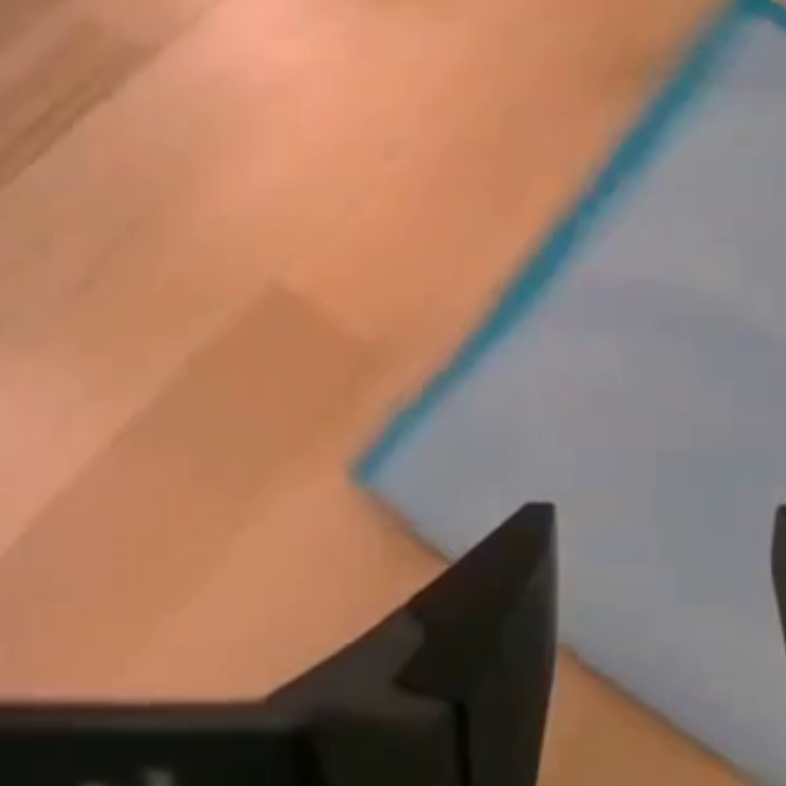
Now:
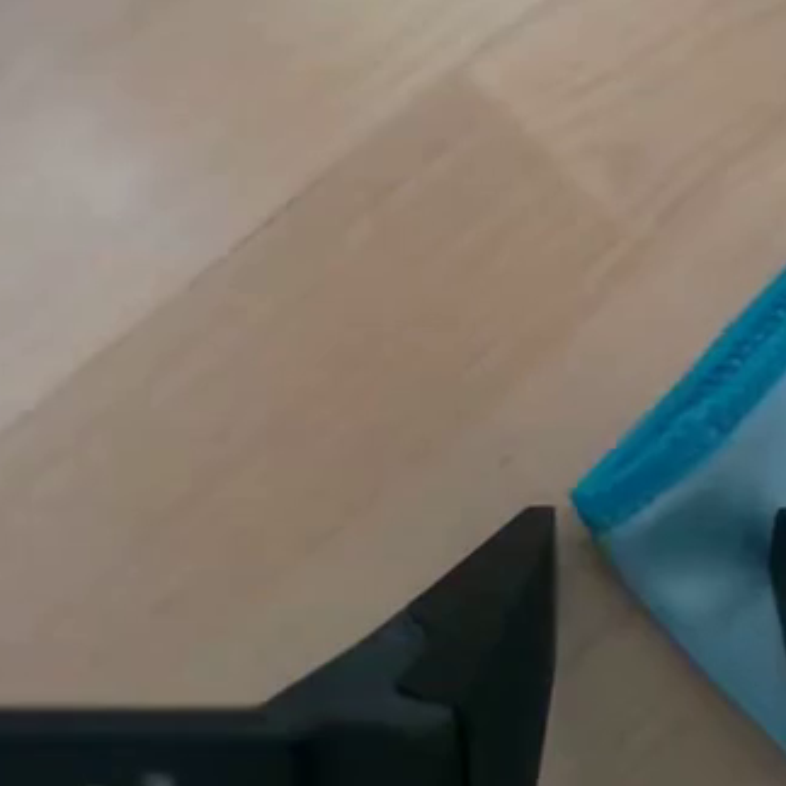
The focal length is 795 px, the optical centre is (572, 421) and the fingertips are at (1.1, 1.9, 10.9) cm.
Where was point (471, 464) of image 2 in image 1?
[285, 487]
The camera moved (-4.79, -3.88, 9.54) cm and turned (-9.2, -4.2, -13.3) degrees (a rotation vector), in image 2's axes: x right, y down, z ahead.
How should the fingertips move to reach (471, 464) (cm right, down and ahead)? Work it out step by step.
Same point in image 1: (285, 487)
Lens distortion: small
Corrected for the turn = (285, 487) rotated by (9.2, 4.2, 13.3) degrees = (355, 300)
Shift in y = 300 - 464 = -164 px
Pixels from centre = 300 - 421 = -121 px
Depth = (focal length * move down - pixels from centre * move ahead) / shift = (795 * (-3.88) - (-121) * 9.54) / (-164) = (-3084.6 - (-1154.34)) / (-164) = -1930.26 / (-164) = 11.8 cm
Right of the camera = (x - centre x) * depth / focal length = (471 - 572) * 11.8 / 795 = -1.5 cm
Down from the camera = (y - centre y) * depth / focal length = (464 - 421) * 11.8 / 795 = 0.6 cm
Offset = (right, down, depth) - fingertips = (-1.5, 0.6, 11.8) - (1.1, 1.9, 10.9) = (-2.6, -1.3, 0.9) cm
If I closed now, would that point be between the fingertips? maybe
